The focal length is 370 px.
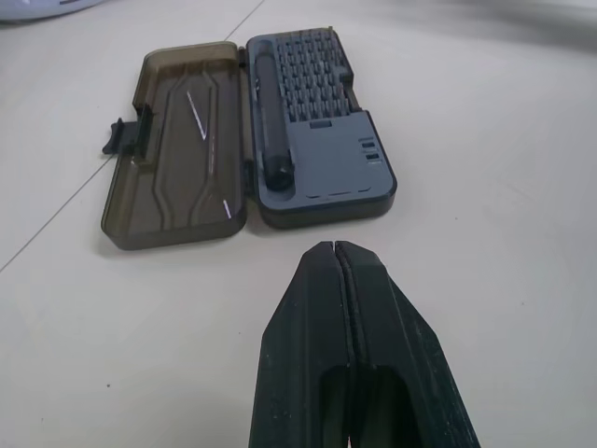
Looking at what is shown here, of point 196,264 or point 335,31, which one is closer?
point 196,264

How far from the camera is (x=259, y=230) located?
0.214m

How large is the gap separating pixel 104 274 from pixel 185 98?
0.498 ft

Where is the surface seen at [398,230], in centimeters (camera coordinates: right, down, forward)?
(5.5, 0.3, 20.5)

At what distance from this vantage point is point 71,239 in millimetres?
222

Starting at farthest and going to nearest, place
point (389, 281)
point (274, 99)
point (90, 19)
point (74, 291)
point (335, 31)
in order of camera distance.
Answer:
point (90, 19) > point (335, 31) > point (274, 99) > point (74, 291) > point (389, 281)

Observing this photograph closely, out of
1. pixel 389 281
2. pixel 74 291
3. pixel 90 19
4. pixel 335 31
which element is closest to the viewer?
pixel 389 281

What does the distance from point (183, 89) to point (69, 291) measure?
17.7cm

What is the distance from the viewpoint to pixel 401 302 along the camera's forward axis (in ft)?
0.226

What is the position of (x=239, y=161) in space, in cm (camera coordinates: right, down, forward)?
(-3.8, -4.0, 23.1)

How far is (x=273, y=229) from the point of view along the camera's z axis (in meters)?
0.213

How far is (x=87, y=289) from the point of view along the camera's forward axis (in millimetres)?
199

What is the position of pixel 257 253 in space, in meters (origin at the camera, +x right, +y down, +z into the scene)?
(-0.023, 0.016, 0.204)

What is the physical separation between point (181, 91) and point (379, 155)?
0.173 m

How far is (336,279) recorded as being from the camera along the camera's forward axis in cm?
7.2

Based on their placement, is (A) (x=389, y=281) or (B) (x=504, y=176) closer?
(A) (x=389, y=281)

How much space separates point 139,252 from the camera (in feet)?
0.692

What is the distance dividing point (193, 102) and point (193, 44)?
106 mm

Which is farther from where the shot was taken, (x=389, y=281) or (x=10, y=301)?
(x=10, y=301)

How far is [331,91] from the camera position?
10.16 inches

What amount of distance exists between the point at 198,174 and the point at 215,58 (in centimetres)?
13.6

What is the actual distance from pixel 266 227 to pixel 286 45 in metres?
0.173

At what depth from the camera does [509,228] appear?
0.649ft
